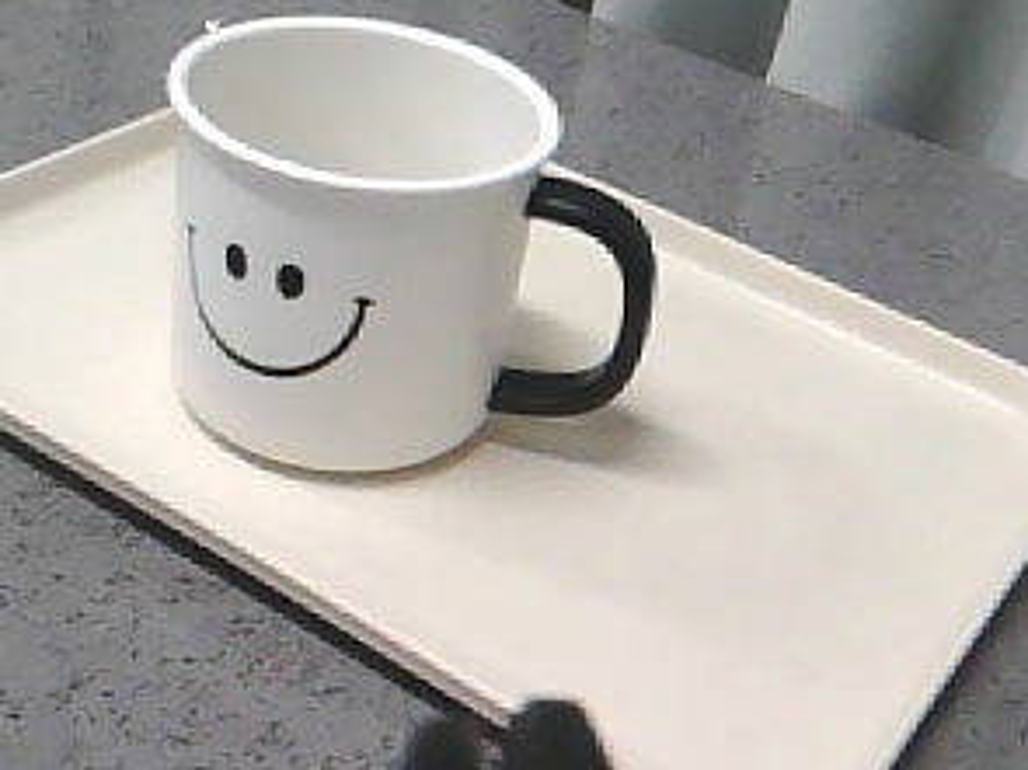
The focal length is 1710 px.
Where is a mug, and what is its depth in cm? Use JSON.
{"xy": [367, 186], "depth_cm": 37.1}
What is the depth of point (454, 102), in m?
0.448
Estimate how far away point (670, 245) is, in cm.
54.7
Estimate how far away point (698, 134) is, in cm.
63.8
